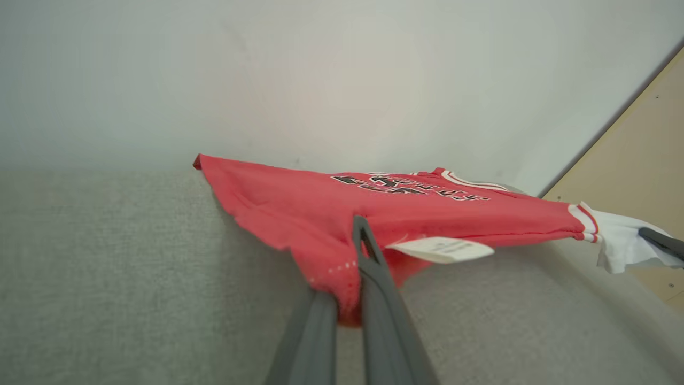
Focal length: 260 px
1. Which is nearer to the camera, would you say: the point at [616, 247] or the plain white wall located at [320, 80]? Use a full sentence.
Between the plain white wall located at [320, 80] and the point at [616, 247], the nearer to the camera turns out to be the point at [616, 247].
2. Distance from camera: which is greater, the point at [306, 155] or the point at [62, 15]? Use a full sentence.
In terms of distance to the camera, between the point at [306, 155] and the point at [62, 15] the larger belongs to the point at [306, 155].
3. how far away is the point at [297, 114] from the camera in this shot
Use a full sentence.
Relative to the camera, the point at [297, 114] sits at a depth of 420 millimetres.
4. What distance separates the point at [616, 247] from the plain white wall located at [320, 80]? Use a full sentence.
The direct distance between the point at [616, 247] and the plain white wall located at [320, 80] works out to 396 millimetres.
